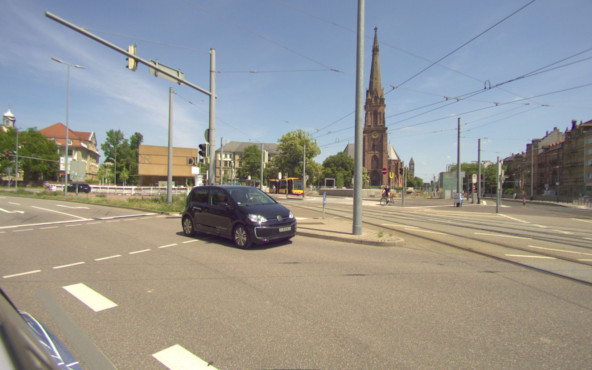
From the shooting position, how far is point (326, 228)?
9.65m

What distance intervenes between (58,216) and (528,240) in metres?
17.8

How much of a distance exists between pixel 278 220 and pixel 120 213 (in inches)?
426

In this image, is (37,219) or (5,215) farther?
(5,215)

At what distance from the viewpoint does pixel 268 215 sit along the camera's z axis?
25.3 feet

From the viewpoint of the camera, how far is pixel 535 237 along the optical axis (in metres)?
8.96

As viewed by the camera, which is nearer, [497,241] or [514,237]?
[497,241]

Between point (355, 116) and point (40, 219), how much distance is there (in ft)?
43.7

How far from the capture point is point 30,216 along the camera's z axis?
1369cm

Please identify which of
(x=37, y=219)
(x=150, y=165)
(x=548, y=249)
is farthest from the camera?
(x=150, y=165)

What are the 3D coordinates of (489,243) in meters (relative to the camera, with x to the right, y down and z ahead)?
(5.16, 1.50, 8.01)

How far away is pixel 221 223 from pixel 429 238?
581 centimetres

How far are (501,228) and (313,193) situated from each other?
199ft

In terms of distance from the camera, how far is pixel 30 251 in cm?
685

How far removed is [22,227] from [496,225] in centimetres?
1744

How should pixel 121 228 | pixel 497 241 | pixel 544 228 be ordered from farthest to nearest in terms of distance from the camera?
1. pixel 544 228
2. pixel 121 228
3. pixel 497 241

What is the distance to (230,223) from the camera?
7470mm

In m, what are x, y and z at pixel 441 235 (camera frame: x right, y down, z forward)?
(4.42, 1.48, 9.06)

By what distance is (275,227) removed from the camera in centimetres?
776

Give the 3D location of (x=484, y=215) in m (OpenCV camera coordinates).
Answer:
(10.63, 1.71, 16.91)

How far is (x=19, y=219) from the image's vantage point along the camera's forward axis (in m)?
12.8

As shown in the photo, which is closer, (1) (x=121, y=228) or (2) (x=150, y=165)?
(1) (x=121, y=228)

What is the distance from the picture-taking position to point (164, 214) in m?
14.5
